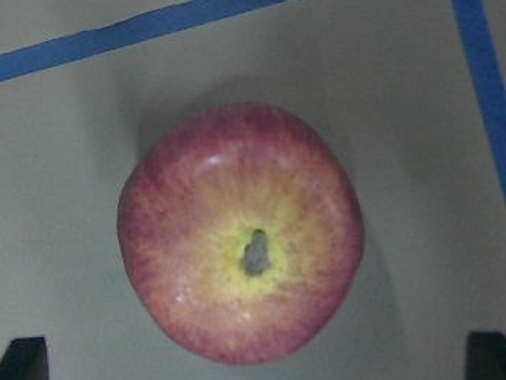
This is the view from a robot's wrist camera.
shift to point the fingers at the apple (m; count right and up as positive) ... (0.000, 0.018)
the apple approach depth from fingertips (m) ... 0.048
